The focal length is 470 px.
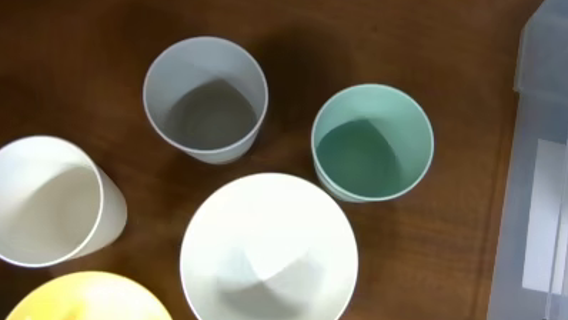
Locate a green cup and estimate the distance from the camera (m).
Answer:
(373, 142), 0.372 m

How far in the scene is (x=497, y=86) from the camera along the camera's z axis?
39.5 centimetres

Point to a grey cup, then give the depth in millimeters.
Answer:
[206, 99], 374 millimeters

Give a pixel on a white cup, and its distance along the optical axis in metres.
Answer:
(39, 199), 0.343 metres

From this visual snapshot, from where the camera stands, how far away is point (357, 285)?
1.162 ft

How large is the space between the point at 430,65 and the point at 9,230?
0.341 m

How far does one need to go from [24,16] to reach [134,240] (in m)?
0.210

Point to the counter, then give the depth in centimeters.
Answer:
(451, 263), 35.9 centimeters

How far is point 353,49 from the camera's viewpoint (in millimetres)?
399

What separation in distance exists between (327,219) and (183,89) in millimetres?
142

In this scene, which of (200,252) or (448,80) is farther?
(448,80)

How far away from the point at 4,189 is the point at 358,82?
0.271 metres

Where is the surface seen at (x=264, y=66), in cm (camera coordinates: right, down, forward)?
(-1.5, -7.8, 39.4)

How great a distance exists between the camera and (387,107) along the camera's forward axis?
0.320 m

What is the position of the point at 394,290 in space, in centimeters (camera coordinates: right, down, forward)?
(8.7, 10.2, 35.3)

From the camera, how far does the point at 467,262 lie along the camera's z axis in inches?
14.14

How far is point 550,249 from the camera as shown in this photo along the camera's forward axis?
0.359 m

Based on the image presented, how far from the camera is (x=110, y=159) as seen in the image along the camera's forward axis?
1.225ft

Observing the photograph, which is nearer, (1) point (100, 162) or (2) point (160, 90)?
(2) point (160, 90)

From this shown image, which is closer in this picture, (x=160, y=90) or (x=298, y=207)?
(x=160, y=90)

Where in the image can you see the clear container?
[544, 142]

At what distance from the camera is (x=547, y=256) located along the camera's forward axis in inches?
14.09

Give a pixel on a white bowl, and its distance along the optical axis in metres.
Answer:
[269, 259], 0.355 metres
